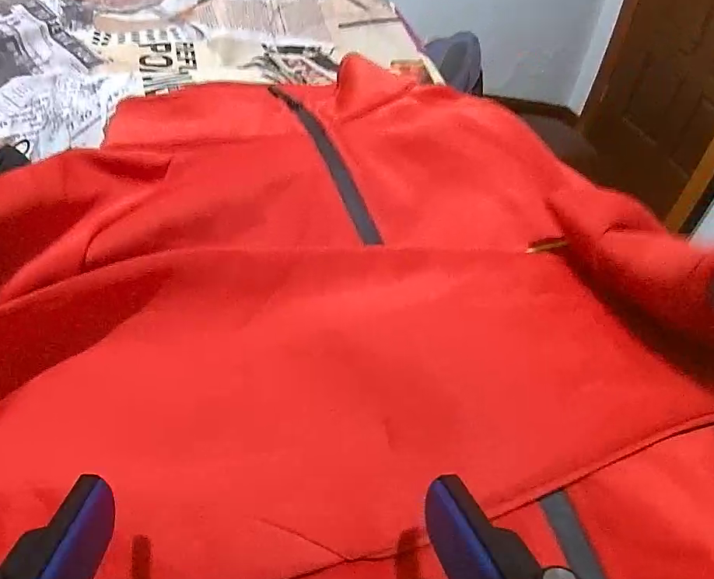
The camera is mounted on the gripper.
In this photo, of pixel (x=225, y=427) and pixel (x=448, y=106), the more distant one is pixel (x=448, y=106).
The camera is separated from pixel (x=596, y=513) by 15cm.
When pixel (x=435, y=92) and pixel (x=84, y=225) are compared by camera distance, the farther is pixel (x=435, y=92).
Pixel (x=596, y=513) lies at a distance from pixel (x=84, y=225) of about 28cm.
